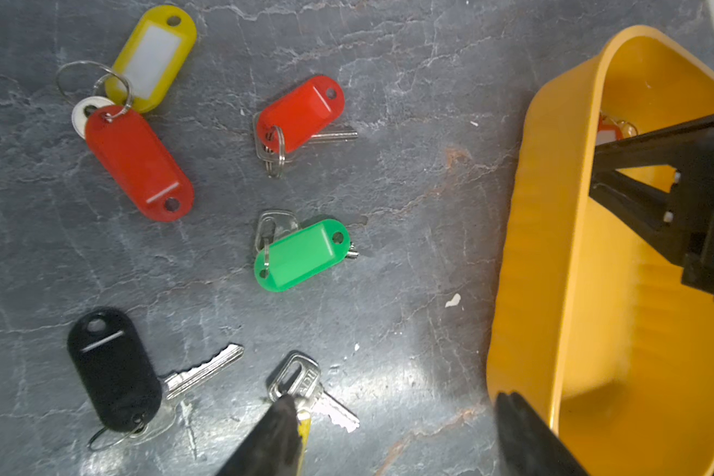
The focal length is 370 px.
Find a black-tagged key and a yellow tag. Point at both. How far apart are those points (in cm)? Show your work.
Black-tagged key: pixel (108, 354), depth: about 14.8 cm
Yellow tag: pixel (159, 44), depth: about 15.5 cm
Gap across the image: about 12.1 cm
Depth gap = 15.5 - 14.8 = 0.7 cm
Distance = sqrt(gap across the image^2 + depth gap^2) = sqrt(12.1^2 + 0.7^2) = 12.1 cm
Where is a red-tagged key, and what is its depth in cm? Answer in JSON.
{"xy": [123, 140], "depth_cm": 14.6}
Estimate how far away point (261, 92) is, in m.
0.178
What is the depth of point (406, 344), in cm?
21.0
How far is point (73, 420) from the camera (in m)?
0.146
